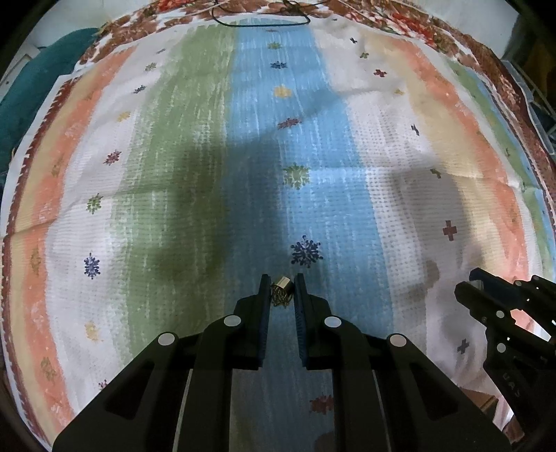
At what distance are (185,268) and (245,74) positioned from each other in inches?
8.79

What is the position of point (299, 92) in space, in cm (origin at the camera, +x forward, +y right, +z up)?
(19.6, 1.9, 14.8)

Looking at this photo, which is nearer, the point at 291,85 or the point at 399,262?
the point at 399,262

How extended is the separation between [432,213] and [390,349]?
158 mm

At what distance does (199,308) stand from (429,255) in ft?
0.611

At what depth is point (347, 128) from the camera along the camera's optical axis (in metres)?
0.179

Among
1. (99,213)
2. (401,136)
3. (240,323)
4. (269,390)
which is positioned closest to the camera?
(240,323)

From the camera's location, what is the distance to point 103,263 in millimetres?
133

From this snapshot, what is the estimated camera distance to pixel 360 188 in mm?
165

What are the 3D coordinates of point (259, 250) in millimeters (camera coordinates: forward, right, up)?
(149, -15, -15)

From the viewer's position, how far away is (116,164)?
6.34 inches

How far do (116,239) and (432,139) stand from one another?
1.105 ft

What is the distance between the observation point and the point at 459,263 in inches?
5.86

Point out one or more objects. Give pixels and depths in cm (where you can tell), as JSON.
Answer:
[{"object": "striped cloth", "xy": [208, 156], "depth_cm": 16.8}, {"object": "thin chain", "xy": [283, 290]}, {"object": "thin black cord", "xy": [260, 25]}, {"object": "teal cushion", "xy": [31, 87]}]

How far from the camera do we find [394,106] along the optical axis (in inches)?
7.59

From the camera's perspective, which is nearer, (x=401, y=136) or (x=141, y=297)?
(x=141, y=297)

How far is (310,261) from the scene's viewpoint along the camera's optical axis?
0.489 feet

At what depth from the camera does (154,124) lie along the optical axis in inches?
6.95
